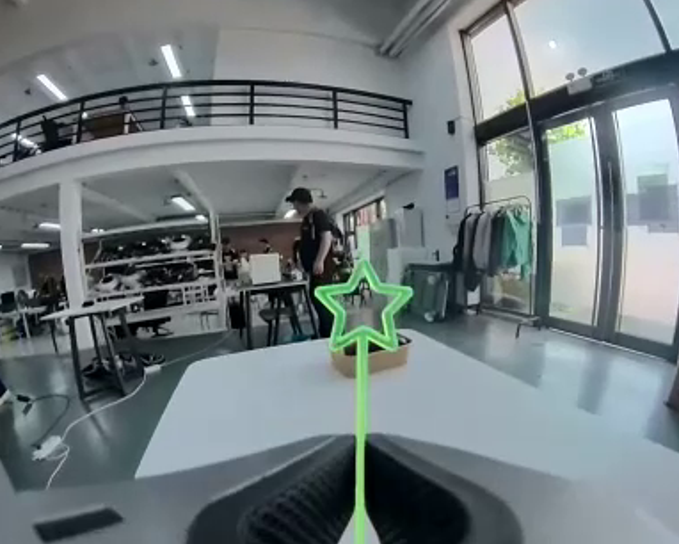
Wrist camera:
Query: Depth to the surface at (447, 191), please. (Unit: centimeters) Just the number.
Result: 400.5
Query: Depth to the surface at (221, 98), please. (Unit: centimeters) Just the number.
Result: 375.6
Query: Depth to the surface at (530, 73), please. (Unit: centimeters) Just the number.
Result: 259.9
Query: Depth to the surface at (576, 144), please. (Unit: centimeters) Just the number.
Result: 223.5
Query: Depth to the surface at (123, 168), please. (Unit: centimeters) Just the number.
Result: 321.9
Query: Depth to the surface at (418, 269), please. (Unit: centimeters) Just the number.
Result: 414.1
